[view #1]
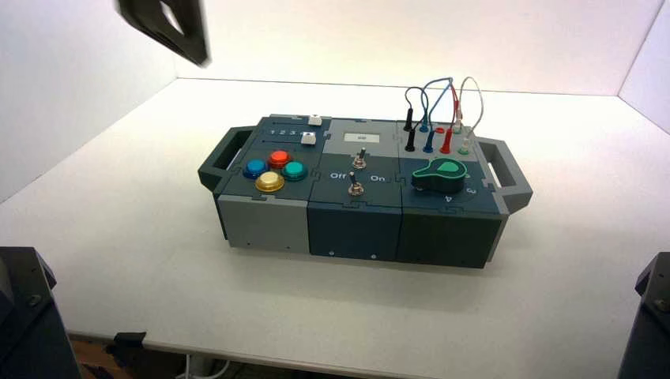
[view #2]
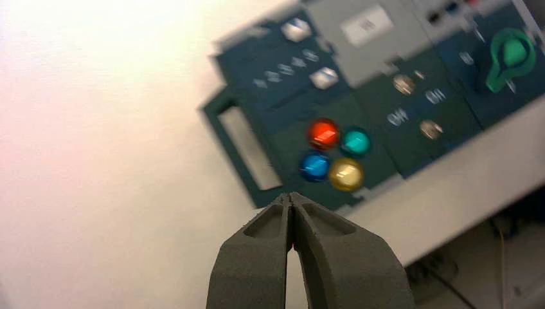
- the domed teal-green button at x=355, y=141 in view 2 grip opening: 2.7cm
